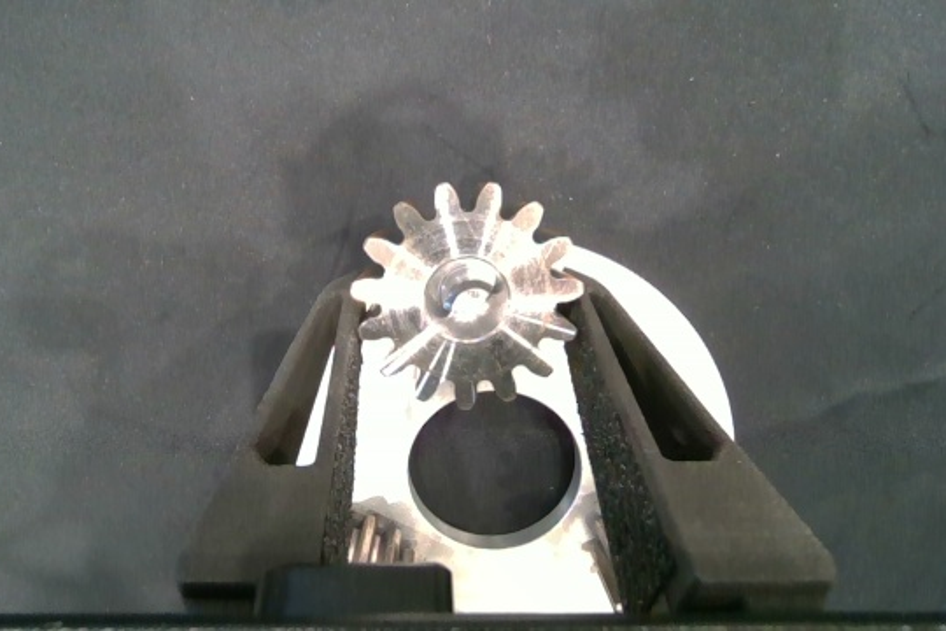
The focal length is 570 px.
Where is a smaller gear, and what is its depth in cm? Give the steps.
Location: (466, 291)
Edge pixels: (445, 185), (486, 381)
Size in the image = sqrt((486 - 445)^2 + (381 - 185)^2) = 200 px
Physical size: about 3.7 cm
Distance = focal length * physical size / size in the image = 570 * 3.7 / 200 = 10.5 cm
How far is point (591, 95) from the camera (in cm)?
15.0
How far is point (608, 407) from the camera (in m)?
0.087
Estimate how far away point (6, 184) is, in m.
0.163
